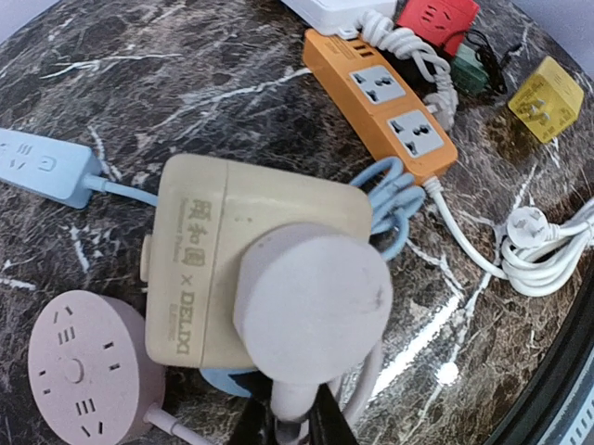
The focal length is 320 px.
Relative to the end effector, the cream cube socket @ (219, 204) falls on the left.
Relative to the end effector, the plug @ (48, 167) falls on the left.
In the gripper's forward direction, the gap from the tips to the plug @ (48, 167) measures 12.5 cm.
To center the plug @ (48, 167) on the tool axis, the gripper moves 18.2 cm to the left and 4.9 cm up.
